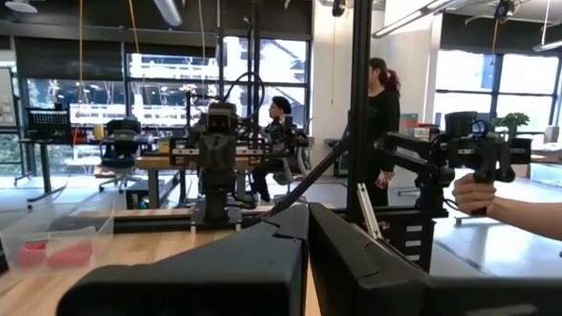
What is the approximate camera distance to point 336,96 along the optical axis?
481.0 centimetres

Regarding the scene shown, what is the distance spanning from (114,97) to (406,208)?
170.84 inches

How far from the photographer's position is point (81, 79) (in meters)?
4.030

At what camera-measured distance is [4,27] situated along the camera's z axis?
12.782 ft

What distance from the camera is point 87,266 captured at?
0.538 meters

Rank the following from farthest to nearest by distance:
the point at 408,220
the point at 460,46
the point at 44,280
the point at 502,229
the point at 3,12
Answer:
the point at 460,46
the point at 3,12
the point at 502,229
the point at 408,220
the point at 44,280

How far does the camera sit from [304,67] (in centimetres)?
473.6

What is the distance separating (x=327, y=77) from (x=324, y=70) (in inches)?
4.58

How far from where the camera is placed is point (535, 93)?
5.055m

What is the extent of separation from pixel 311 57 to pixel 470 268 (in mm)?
3500

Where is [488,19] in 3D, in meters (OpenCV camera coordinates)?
(3.275, -2.185, 4.860)

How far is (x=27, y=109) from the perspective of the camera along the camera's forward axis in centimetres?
370.5

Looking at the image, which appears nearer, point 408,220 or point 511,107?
point 408,220

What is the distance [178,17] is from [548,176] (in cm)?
582.7

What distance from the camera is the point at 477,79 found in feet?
16.184

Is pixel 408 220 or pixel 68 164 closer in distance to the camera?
pixel 408 220

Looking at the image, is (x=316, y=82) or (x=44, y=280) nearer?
(x=44, y=280)

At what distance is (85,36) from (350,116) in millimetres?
4542

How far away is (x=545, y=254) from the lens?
270.3 cm

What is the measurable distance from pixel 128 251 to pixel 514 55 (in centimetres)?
622.3

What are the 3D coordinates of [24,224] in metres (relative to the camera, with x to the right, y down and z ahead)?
(-0.492, 0.128, 0.573)

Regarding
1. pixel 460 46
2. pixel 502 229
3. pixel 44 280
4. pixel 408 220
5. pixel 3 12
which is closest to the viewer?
pixel 44 280

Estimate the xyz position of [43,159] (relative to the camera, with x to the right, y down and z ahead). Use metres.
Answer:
(-3.061, 0.019, 3.864)
